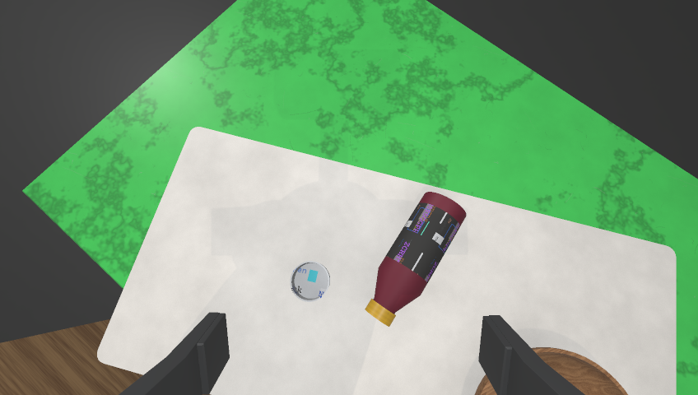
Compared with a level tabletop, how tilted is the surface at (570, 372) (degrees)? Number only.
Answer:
50
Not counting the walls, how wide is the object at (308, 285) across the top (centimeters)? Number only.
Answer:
3.9
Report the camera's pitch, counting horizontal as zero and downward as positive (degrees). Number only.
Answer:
77
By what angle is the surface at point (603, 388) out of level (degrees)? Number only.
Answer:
65
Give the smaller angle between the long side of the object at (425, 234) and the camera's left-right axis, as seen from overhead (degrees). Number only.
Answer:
56
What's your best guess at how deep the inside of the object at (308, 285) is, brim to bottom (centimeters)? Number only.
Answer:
1.8
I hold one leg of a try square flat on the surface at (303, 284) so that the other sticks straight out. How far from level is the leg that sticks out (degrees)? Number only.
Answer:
90
